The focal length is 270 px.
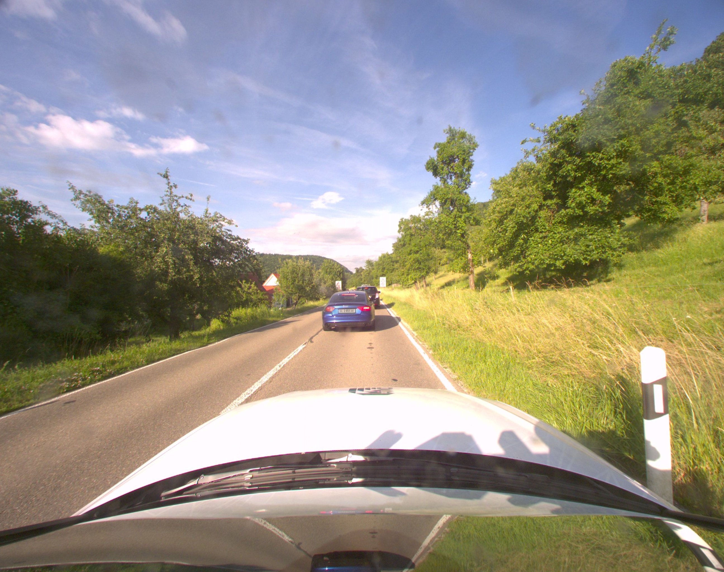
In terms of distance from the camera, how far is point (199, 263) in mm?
12923

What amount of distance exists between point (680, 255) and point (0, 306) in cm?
1895

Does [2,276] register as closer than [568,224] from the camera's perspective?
Yes

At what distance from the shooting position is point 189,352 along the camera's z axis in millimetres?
6923

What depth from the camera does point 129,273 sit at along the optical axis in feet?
34.2

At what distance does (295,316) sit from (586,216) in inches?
583

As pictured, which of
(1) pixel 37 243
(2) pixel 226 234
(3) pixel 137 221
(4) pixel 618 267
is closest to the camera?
(1) pixel 37 243

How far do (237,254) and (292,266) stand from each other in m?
17.9

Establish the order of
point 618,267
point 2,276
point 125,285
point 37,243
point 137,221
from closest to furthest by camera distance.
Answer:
1. point 2,276
2. point 37,243
3. point 125,285
4. point 618,267
5. point 137,221

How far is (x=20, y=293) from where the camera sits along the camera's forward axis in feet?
19.4

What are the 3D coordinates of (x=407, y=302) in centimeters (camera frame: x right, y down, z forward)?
(293, 131, 1941)

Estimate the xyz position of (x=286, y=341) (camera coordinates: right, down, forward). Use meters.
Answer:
(-2.34, 1.65, 7.89)

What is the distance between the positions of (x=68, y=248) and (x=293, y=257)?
27.6 metres

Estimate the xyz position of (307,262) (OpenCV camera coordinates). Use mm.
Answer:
(-7332, -2633, 33509)

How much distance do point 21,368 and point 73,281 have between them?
318 cm

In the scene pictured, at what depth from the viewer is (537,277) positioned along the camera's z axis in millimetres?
15026

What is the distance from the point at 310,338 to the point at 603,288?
10.2 metres

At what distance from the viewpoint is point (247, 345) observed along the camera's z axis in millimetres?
7548

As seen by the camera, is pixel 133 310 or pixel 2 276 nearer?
pixel 2 276

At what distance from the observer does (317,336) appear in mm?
8473

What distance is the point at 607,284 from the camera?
32.3 ft

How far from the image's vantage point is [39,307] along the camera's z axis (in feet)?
20.0

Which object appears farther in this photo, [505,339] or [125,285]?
[125,285]
